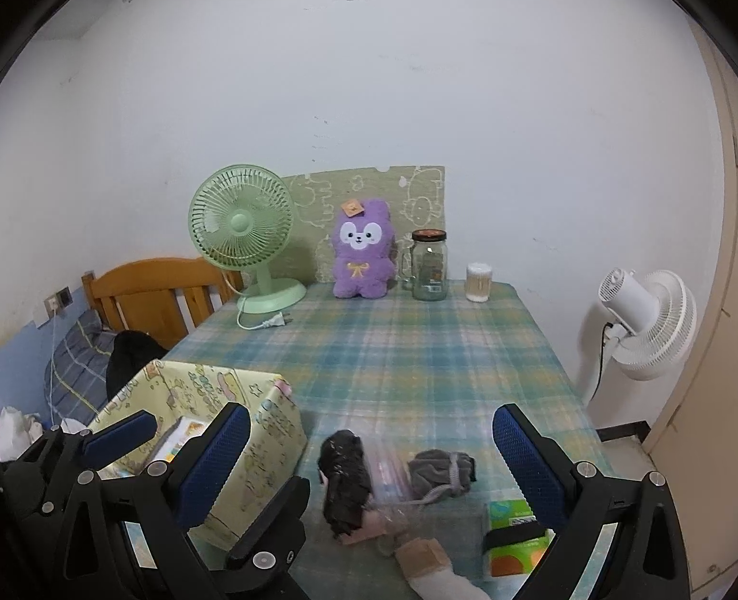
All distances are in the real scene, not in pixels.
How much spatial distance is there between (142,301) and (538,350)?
4.021 ft

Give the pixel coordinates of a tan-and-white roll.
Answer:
[440,572]

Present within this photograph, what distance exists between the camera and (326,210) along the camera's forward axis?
697 mm

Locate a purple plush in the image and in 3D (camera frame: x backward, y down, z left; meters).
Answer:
[361, 249], at (-0.623, -0.107, 0.015)

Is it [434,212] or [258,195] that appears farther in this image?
[434,212]

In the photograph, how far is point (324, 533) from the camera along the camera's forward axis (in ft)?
0.65

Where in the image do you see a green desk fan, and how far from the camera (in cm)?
(242, 232), 51.6 cm

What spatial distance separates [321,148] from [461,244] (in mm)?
410

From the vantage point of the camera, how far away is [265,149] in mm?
648

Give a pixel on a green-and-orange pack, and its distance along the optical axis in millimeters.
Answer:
[514, 534], 155 millimeters

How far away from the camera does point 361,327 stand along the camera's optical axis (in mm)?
536

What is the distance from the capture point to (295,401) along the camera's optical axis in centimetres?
36.8

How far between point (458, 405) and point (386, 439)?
10.1 centimetres

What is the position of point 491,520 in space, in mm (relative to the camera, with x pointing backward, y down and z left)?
(-174, 177, -100)

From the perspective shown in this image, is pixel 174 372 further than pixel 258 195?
No

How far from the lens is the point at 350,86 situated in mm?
560

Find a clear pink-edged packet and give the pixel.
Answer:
[390,476]

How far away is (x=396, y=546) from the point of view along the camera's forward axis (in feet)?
0.60

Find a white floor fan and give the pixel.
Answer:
(651,323)

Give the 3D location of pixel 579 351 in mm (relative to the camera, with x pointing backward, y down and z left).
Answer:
(-732, 147, -651)

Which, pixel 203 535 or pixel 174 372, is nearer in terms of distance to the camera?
pixel 203 535

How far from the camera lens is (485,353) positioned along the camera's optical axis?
428 millimetres

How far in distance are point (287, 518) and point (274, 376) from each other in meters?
0.19
